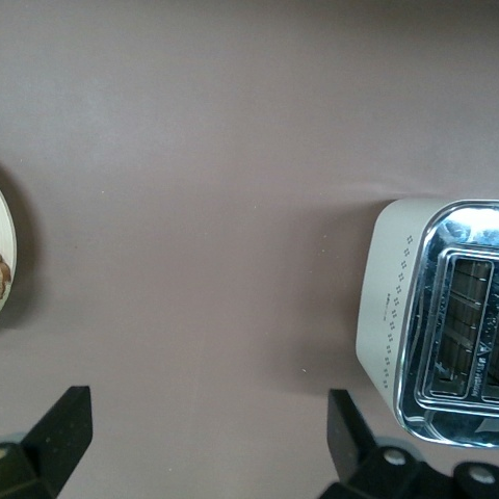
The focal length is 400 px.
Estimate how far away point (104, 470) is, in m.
0.62
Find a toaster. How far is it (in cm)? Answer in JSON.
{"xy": [462, 321], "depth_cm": 41.7}
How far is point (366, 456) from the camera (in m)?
0.11
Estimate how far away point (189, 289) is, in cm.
57.4
